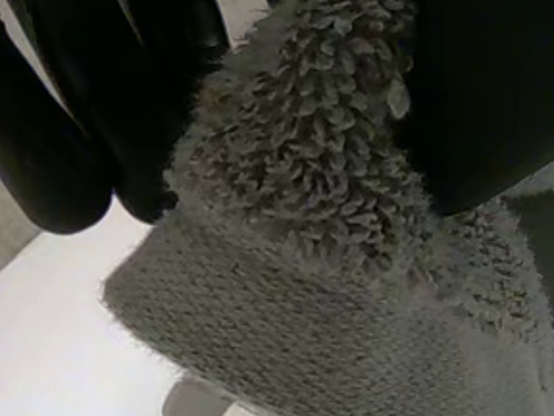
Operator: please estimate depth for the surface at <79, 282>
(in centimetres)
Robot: The depth is 52.9 centimetres.
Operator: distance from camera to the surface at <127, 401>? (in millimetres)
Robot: Roughly 393 millimetres from the viewpoint.
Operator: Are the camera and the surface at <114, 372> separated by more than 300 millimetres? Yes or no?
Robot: Yes
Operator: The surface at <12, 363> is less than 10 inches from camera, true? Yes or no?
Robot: No
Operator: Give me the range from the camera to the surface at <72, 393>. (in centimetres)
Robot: 43.0 centimetres.
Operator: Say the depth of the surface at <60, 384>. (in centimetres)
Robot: I'd say 44.4 centimetres.
